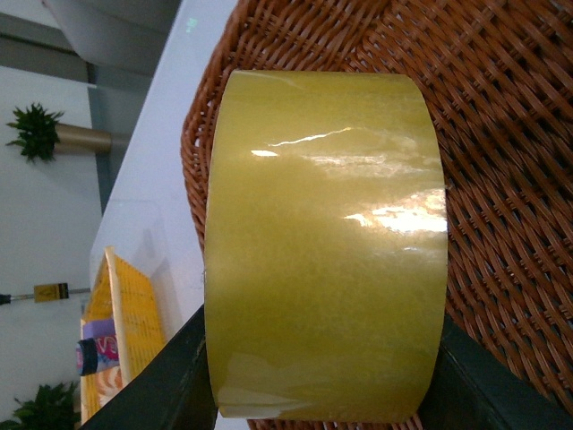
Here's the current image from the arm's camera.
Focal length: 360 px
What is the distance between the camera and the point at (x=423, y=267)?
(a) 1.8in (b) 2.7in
b
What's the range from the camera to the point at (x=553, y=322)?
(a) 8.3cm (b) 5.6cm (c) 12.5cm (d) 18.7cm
c
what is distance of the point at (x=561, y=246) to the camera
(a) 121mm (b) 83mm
a
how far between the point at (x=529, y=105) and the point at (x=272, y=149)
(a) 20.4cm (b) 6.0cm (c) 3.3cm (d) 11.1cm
d
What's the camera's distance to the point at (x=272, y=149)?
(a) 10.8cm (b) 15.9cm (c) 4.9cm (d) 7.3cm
d
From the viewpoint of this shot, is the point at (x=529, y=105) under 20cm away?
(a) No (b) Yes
b
